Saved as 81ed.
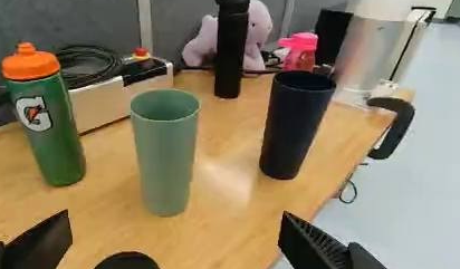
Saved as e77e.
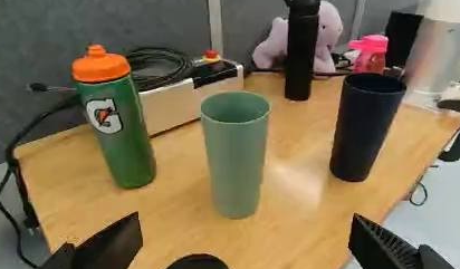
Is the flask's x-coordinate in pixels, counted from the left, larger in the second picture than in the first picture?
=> Yes.
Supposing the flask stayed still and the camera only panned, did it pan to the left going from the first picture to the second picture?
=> Yes.
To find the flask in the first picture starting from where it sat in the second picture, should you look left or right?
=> Left.
